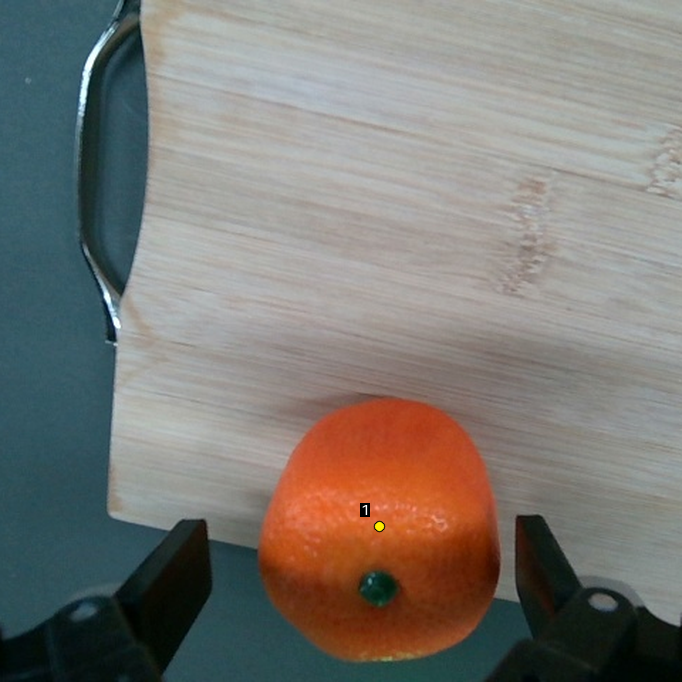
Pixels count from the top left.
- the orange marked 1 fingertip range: 3.8 cm
